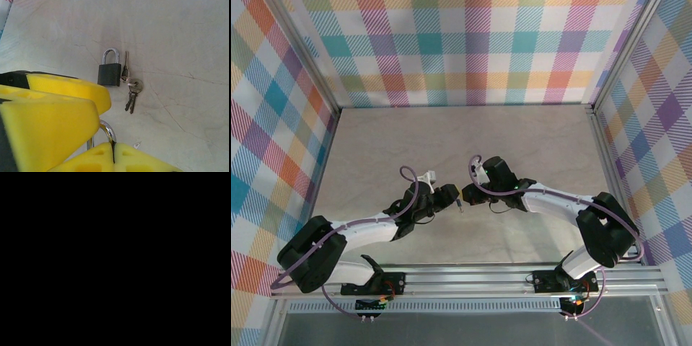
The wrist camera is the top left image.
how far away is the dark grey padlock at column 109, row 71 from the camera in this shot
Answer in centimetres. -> 22.2 cm
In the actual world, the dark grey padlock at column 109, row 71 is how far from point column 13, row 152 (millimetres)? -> 167 mm
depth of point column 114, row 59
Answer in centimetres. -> 23.4 cm
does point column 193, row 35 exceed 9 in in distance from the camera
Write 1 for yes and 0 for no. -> 0
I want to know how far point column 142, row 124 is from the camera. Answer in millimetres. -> 197 mm
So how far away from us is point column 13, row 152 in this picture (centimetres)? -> 6.4 cm
